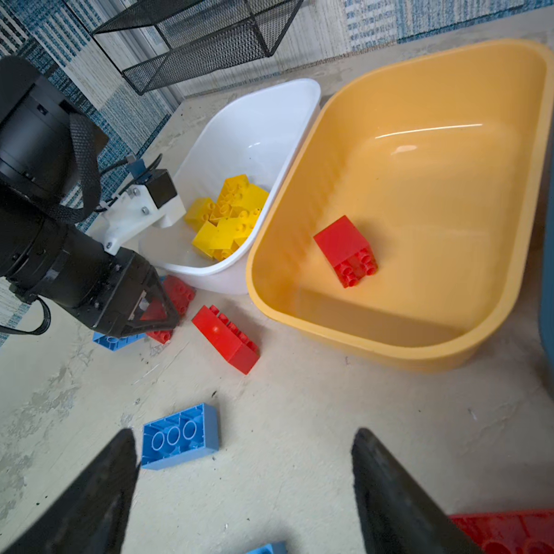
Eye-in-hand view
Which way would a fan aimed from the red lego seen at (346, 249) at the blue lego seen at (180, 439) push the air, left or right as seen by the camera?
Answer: left
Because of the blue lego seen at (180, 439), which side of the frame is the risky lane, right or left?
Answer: left
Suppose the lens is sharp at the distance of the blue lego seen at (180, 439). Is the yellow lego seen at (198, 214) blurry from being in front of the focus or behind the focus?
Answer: behind the focus
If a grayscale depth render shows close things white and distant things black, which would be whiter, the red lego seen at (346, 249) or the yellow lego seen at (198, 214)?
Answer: the red lego
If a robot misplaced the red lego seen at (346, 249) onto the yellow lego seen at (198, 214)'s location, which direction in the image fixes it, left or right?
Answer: right
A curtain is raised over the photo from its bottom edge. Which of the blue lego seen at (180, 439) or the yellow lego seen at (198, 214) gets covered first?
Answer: the blue lego
